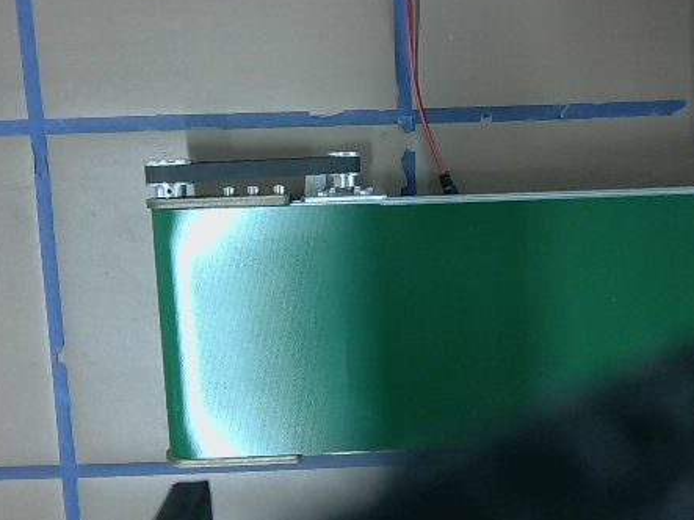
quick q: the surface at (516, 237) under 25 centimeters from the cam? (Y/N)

N

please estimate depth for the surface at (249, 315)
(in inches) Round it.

17

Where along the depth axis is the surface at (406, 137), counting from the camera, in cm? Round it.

48

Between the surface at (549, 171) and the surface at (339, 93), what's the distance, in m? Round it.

0.15

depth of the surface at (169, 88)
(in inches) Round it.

19

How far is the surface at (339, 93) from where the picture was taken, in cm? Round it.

47

